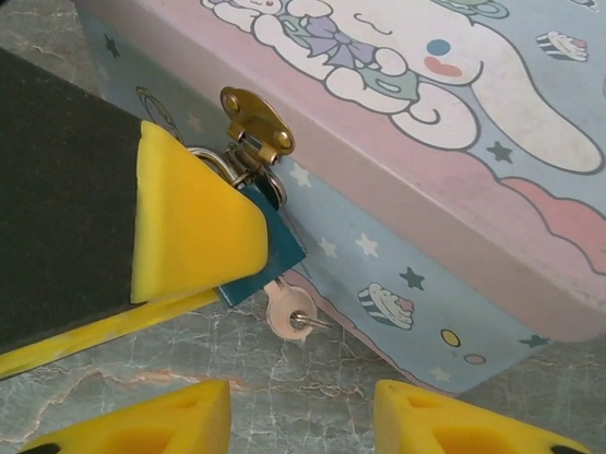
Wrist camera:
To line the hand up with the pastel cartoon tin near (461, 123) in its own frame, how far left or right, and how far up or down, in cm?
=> Right: 3.4 cm and up: 5.5 cm.
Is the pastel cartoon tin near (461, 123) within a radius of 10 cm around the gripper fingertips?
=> Yes.
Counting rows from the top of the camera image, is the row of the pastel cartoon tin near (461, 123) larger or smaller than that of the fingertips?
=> Smaller.
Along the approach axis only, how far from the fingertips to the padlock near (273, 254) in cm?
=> About 2.7 cm.
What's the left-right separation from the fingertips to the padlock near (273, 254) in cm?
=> Left: 0.7 cm.
